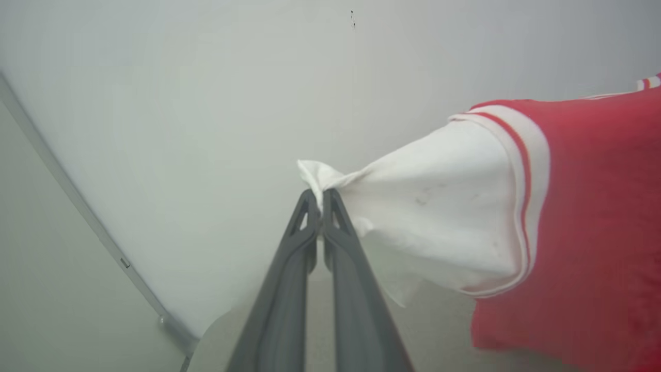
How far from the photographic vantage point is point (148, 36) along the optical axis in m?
0.507

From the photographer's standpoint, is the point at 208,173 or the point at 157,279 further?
the point at 157,279

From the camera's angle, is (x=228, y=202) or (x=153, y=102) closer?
(x=153, y=102)

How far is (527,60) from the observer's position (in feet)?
1.939

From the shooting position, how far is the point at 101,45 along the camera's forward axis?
503mm

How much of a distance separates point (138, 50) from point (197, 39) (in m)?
0.127

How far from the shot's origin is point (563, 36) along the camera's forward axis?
0.577 meters

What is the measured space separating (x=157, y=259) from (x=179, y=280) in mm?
92

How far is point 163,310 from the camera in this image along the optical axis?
0.757m

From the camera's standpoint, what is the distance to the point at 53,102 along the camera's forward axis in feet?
1.737

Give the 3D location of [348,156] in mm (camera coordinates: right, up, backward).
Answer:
(47, 57, -634)

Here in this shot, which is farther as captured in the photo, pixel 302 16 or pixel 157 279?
pixel 157 279

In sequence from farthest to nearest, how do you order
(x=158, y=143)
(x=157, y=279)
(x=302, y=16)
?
(x=157, y=279), (x=158, y=143), (x=302, y=16)

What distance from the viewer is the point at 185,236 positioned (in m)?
0.676

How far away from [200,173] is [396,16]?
579 mm

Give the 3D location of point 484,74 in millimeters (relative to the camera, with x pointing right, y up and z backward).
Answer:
(373, 252, -594)

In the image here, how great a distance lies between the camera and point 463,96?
608 mm

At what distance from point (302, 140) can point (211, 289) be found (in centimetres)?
52.9

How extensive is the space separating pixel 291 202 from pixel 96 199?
49.5cm

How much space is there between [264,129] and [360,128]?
0.229 metres

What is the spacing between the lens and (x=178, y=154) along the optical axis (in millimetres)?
596

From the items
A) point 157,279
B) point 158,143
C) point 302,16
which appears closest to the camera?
point 302,16

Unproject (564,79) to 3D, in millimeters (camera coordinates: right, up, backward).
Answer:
(601, 255, -614)
